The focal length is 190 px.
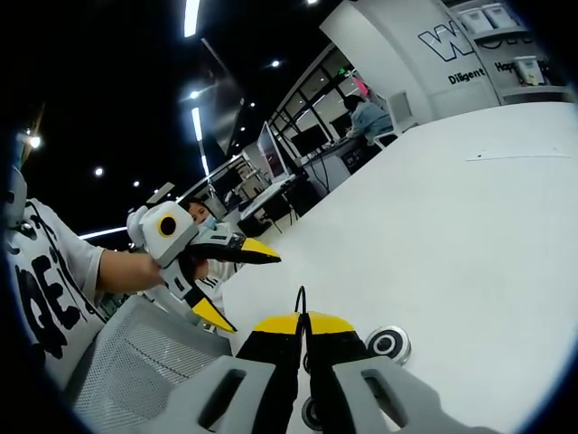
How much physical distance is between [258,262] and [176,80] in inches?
112.45

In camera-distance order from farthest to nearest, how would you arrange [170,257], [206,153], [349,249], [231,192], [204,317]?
1. [206,153]
2. [231,192]
3. [349,249]
4. [170,257]
5. [204,317]

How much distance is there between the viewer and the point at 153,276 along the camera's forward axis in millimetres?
226

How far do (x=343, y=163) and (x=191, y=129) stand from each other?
2906mm

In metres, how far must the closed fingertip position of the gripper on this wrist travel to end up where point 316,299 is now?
0.142

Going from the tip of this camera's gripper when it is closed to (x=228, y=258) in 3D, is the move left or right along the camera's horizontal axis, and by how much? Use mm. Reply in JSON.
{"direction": "left", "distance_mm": 94}

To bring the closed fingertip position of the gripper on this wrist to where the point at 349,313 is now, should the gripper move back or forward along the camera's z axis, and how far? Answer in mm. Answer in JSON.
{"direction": "forward", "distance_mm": 77}

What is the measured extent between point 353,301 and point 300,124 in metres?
4.620

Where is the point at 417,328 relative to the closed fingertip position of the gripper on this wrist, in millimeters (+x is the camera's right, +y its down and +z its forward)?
(106, 37, 6)

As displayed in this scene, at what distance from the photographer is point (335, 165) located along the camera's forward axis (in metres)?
2.030

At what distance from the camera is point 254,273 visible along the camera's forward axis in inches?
18.25

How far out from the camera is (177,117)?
93.04 inches

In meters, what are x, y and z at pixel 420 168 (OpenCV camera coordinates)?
(0.309, -0.135, 0.402)

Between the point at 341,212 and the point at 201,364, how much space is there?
1.438ft

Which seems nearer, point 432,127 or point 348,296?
point 348,296

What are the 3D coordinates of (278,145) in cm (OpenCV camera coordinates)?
(-7.8, -30.6, 72.0)

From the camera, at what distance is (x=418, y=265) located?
0.194m

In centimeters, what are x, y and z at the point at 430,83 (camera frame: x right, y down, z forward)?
(140.5, -147.1, 125.8)

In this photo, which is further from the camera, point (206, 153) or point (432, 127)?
point (206, 153)

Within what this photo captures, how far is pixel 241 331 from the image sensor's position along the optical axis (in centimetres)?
28.1

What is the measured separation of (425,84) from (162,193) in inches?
213.15

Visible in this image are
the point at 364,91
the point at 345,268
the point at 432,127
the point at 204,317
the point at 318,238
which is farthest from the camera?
the point at 364,91

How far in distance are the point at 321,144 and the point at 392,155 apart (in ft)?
6.864

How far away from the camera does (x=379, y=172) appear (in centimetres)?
55.0

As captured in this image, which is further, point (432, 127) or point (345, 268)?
point (432, 127)

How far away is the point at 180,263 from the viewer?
21.0 cm

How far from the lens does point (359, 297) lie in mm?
215
